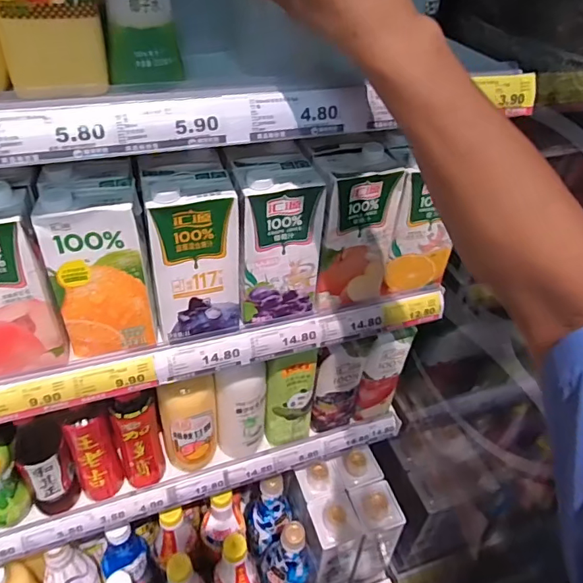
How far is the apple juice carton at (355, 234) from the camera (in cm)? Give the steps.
Endpoints: (354, 138), (365, 302)
Physical size ≈ 20.4 cm
Size in the image = √((365 − 354)² + (302 − 138)²) = 164 px
Focal length ≈ 470 px
Distance from the camera = focal length × physical size / size in the image = 470 × 20.4 / 164 = 58.5 cm
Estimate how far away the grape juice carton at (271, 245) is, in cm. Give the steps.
Endpoints: (273, 143), (291, 317)
Physical size ≈ 21.0 cm
Size in the image = √((291 − 273)² + (317 − 143)²) = 175 px
Distance from the camera = focal length × physical size / size in the image = 470 × 21.0 / 175 = 56.4 cm
